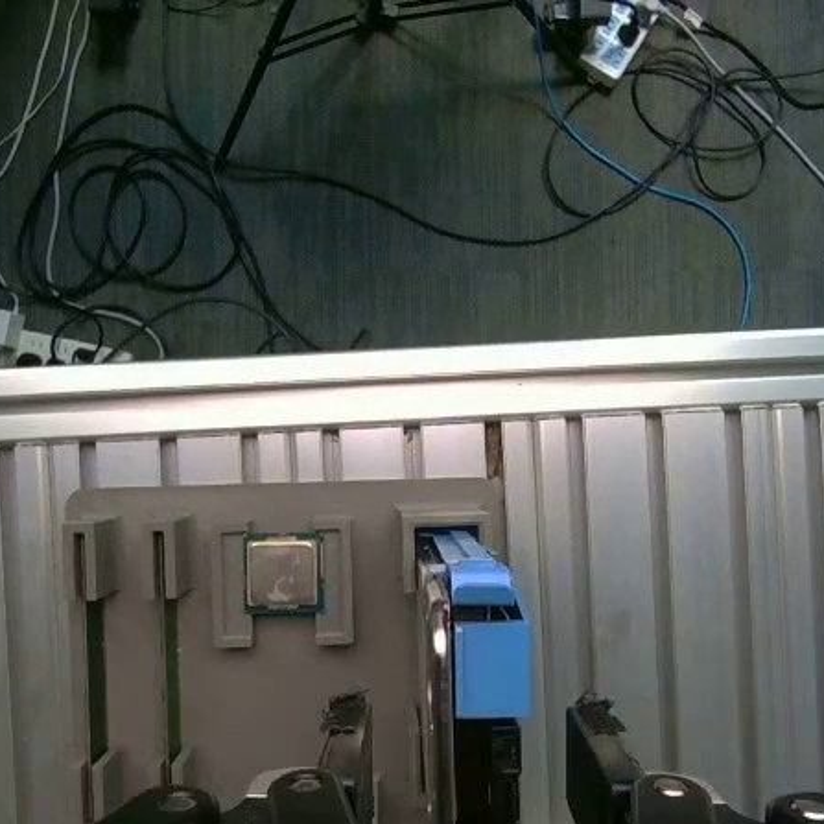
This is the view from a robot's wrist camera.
the processor chip at (282,563) span across (inches): 1.3
